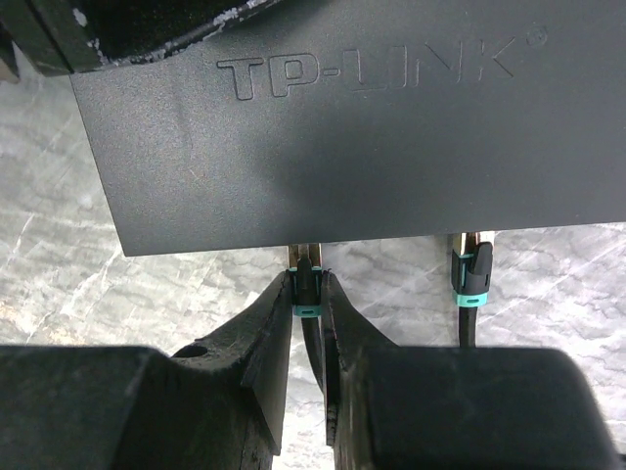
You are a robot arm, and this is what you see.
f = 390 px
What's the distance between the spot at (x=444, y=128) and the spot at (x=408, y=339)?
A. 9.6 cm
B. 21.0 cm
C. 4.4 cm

A

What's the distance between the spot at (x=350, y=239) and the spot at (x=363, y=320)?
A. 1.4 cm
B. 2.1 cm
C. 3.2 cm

C

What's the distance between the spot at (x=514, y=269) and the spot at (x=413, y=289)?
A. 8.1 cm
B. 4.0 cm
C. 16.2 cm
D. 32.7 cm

B

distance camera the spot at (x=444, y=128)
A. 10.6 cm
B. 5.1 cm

A

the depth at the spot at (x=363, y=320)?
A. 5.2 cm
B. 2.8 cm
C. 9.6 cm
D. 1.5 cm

C

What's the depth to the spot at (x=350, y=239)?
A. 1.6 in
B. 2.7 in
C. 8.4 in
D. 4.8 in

D

